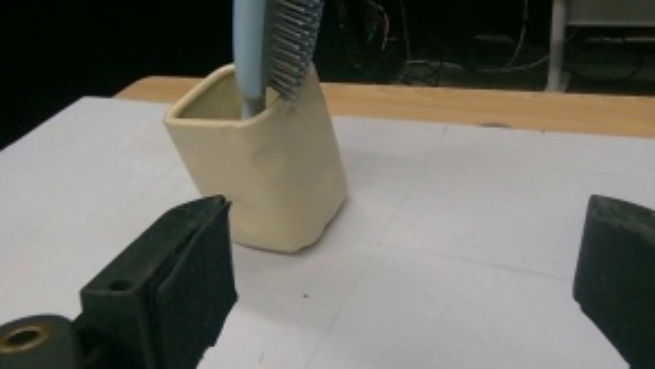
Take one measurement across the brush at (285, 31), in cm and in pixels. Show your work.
Real size ≈ 4.3 cm
Edge pixels: (233, 31), (316, 31)
Size in the image = 316 - 233 = 83 px
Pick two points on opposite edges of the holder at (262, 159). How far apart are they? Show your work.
Real size ≈ 13.6 cm
Edge pixels: (224, 68), (311, 242)
Size in the image = √((311 - 224)² + (242 - 68)²) = 195 px
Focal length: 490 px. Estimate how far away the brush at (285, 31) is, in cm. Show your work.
Distance from the camera = focal length × real size / size in the image = 490 × 4.3 / 83 = 25.4 cm
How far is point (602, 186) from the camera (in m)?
0.328
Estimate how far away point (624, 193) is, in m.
0.319
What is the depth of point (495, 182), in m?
0.355
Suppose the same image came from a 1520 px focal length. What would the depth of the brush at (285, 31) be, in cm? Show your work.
Distance from the camera = focal length × real size / size in the image = 1520 × 4.3 / 83 = 78.7 cm
